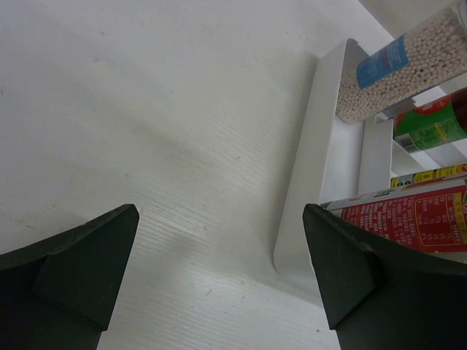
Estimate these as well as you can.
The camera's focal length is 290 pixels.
Prompt: Is my hand nearer to the red label at [425, 222] or to the sauce bottle at [435, 124]?
Response: It's the red label that's closer.

